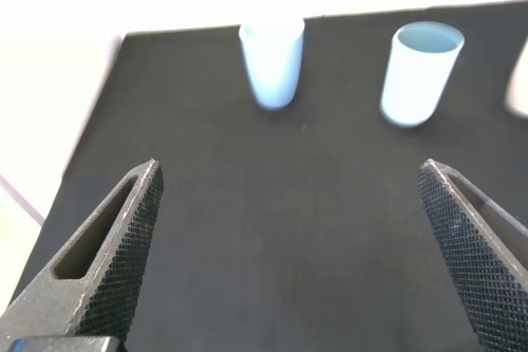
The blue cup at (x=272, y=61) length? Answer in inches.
4.5 in.
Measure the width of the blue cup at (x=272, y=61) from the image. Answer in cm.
6.9 cm.
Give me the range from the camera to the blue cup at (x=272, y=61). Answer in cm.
41.2 cm.
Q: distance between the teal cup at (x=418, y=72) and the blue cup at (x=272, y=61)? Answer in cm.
16.5 cm.
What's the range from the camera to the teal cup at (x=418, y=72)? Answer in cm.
37.3 cm.
